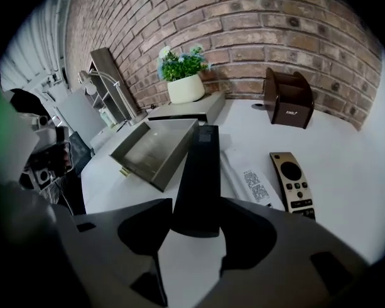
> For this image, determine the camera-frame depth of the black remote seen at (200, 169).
111 mm.
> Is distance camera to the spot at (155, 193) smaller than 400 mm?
Yes.
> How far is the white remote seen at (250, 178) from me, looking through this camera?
115 mm.
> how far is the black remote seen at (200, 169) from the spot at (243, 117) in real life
225 mm.
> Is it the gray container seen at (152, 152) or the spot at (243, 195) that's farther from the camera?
The gray container seen at (152, 152).
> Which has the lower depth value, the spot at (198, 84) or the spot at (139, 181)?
The spot at (139, 181).
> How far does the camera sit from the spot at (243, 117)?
242 mm.
